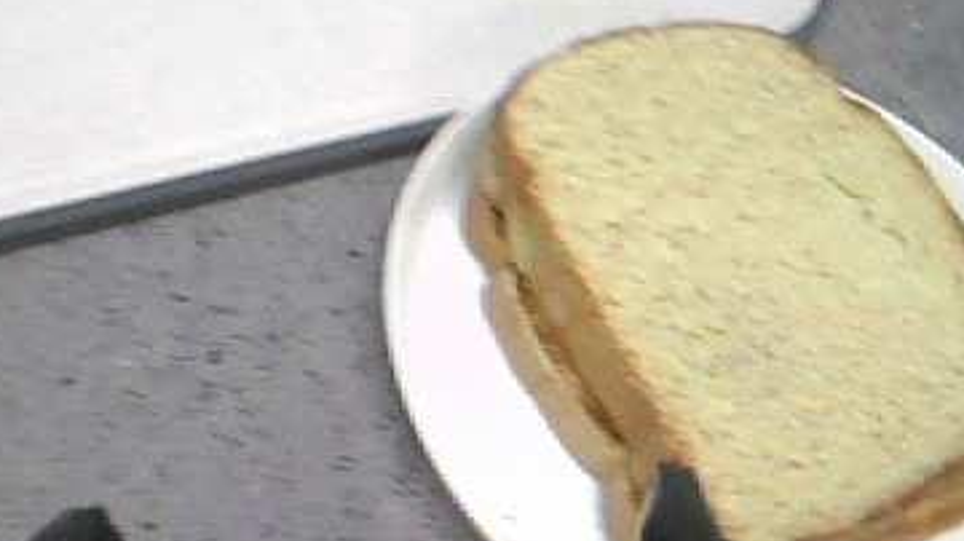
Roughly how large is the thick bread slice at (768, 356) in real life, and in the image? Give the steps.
True span ~ 14.2 cm
Edges: (527, 71), (922, 537)
Span in the image = sqrt((922 - 527)**2 + (537 - 71)**2) = 611 px
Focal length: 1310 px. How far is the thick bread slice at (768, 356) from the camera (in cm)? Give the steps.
Distance = focal length * true span / span in the image = 1310 * 14.2 / 611 = 30.4 cm
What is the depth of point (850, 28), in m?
0.419
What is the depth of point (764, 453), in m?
0.276
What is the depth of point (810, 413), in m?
0.285
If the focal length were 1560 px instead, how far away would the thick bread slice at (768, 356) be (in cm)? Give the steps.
Distance = focal length * true span / span in the image = 1560 * 14.2 / 611 = 36.3 cm
